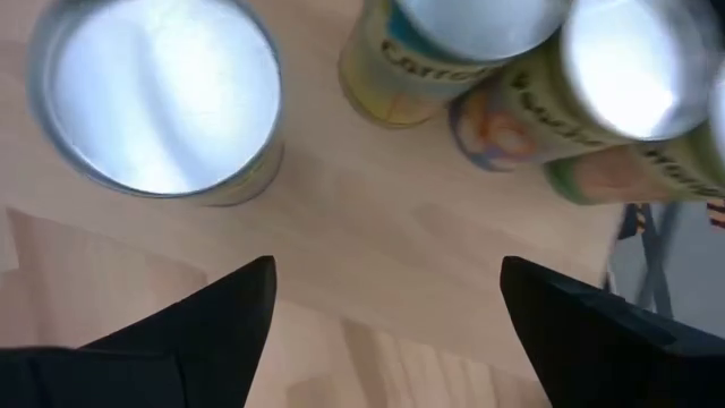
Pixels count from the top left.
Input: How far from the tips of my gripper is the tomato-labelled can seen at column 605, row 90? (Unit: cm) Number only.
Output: 11.2
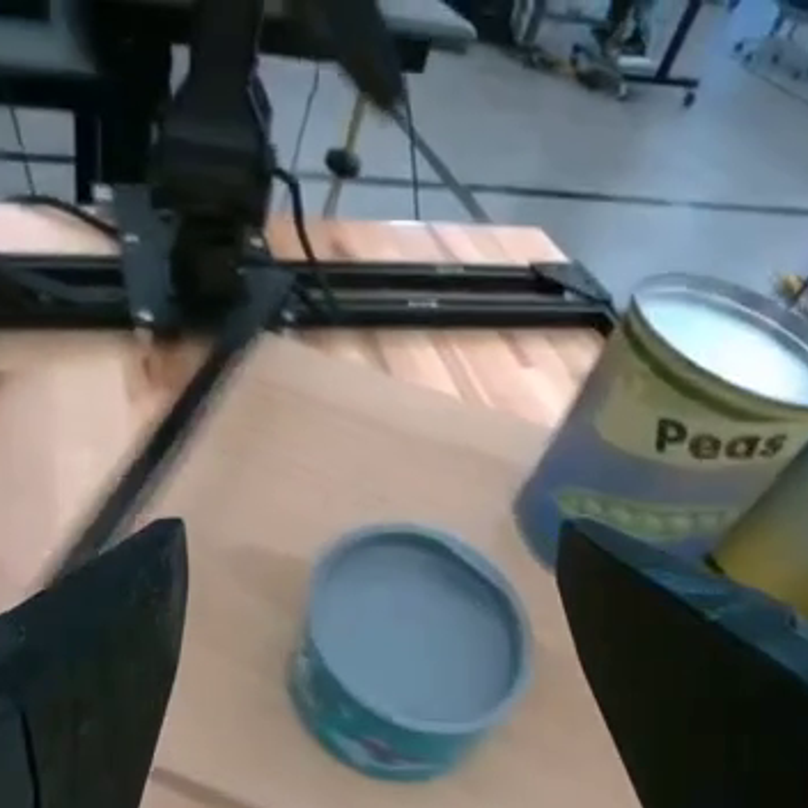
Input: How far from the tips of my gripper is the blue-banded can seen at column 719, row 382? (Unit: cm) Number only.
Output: 14.4
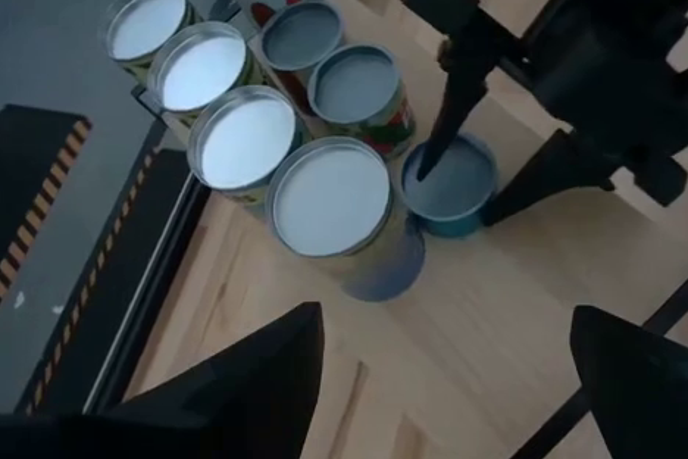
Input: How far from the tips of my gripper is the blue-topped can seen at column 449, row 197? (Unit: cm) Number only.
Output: 21.0
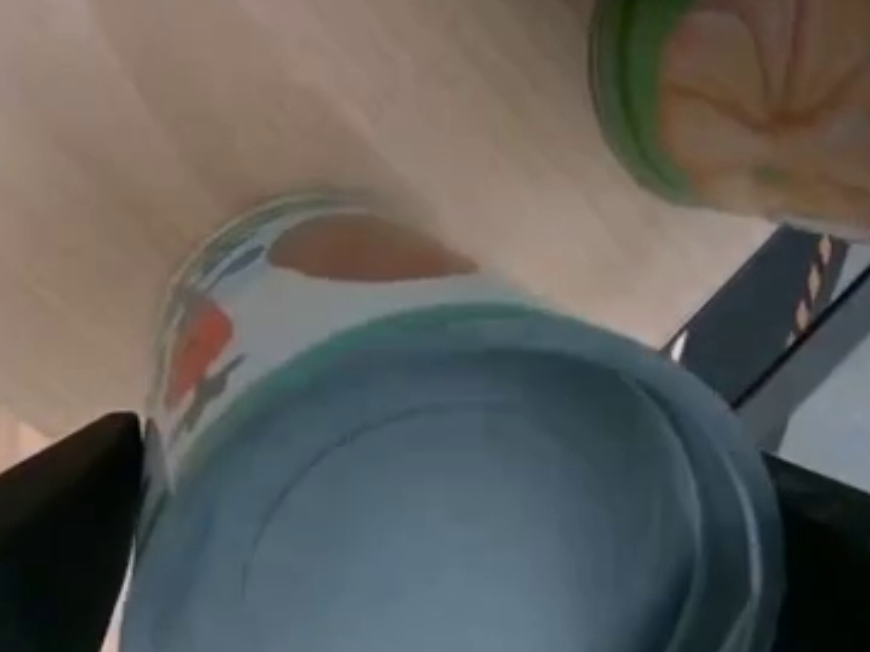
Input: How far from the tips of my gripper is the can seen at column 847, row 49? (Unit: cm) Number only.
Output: 7.8
